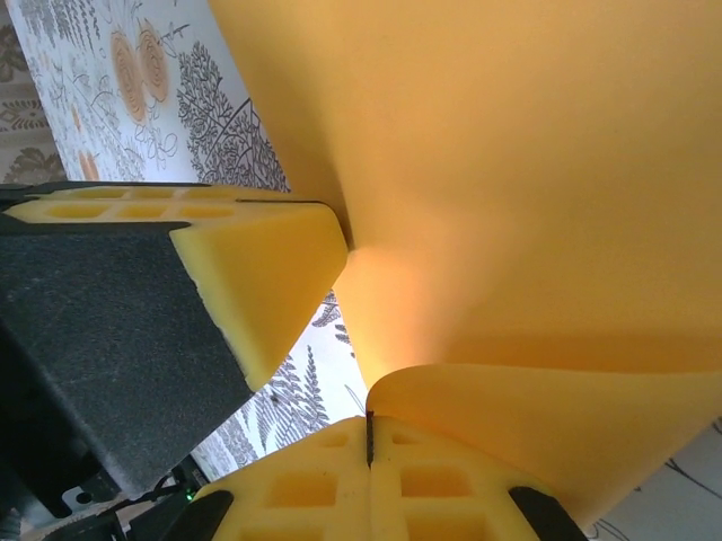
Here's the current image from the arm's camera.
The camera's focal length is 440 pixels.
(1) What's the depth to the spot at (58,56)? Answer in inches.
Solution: Approximately 12.3 inches
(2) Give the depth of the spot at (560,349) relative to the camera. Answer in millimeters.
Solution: Approximately 71 millimeters
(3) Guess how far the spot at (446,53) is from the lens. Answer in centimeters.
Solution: Approximately 7.0 centimeters
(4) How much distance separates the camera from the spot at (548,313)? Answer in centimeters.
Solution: Approximately 7.1 centimeters
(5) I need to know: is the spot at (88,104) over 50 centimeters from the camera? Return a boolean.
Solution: False
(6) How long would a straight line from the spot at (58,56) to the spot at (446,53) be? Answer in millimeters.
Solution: Approximately 357 millimeters
